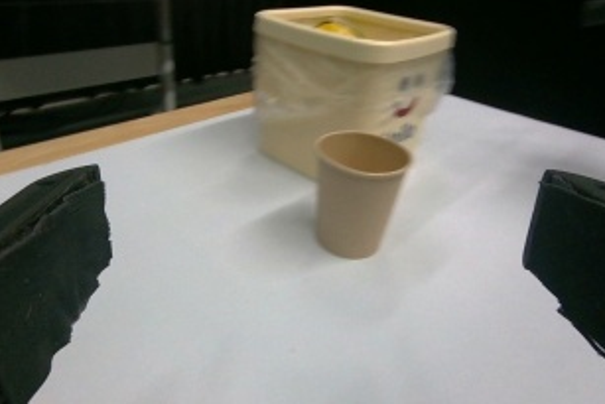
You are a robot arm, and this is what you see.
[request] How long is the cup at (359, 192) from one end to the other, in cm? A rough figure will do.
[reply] 10 cm end to end.
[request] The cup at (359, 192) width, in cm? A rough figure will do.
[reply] Just about 6 cm.
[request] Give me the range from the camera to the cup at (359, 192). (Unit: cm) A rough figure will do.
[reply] It's roughly 30 cm from the lens.
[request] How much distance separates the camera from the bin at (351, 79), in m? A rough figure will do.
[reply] 0.37 m from the camera.
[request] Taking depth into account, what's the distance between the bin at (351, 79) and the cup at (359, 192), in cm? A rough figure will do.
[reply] About 12 cm, straight-line.
